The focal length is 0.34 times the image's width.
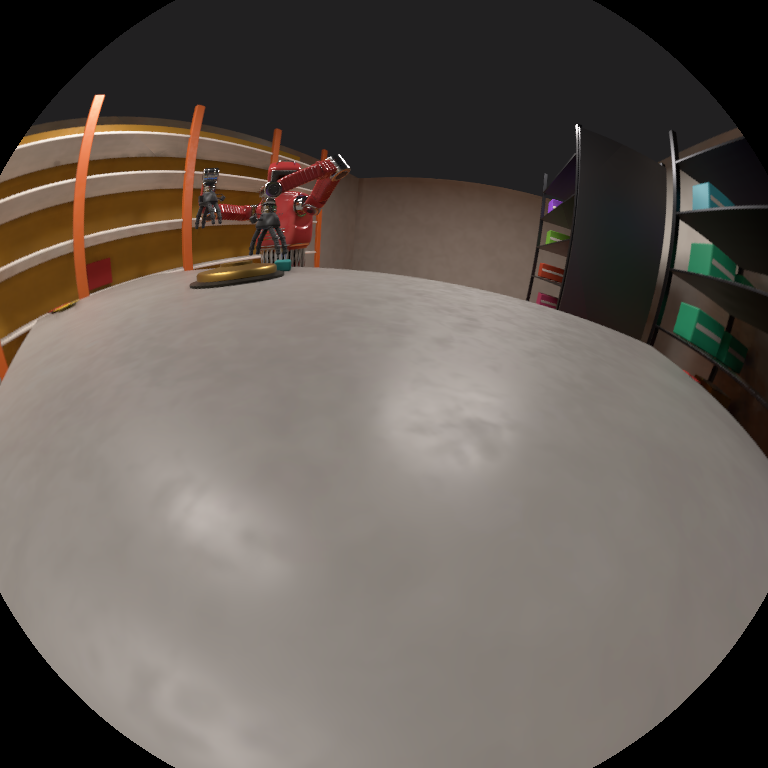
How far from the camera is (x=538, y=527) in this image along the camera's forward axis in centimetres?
9.2

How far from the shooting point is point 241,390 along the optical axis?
16.8 cm

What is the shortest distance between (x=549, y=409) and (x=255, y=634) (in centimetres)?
22.3

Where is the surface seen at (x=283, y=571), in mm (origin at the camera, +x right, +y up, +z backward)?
(-35, -66, -72)

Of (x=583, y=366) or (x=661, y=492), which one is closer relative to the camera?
(x=661, y=492)

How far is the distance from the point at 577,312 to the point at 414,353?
83.87 inches

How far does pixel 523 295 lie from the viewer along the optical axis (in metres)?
6.23

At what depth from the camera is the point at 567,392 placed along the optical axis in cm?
20.8

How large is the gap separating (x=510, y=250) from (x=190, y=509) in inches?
299.37

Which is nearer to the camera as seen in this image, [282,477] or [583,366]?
[282,477]

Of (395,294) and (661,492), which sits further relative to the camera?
(395,294)

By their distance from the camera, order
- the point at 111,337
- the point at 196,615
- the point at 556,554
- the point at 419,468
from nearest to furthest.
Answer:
the point at 196,615 < the point at 556,554 < the point at 419,468 < the point at 111,337

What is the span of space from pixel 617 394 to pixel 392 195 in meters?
8.07

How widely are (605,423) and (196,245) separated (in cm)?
366.6

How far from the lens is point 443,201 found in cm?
584.4

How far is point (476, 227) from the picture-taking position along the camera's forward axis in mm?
5882

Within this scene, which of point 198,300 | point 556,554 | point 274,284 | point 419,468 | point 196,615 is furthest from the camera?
point 274,284

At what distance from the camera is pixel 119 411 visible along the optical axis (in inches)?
4.89

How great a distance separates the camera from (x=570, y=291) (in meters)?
1.61

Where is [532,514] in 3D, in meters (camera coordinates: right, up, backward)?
(0.069, -0.061, -0.098)

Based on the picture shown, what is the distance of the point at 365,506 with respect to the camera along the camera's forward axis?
0.335ft

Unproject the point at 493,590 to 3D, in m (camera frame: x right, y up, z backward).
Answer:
(0.040, -0.075, -0.069)

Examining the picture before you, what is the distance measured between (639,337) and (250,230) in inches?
185.83
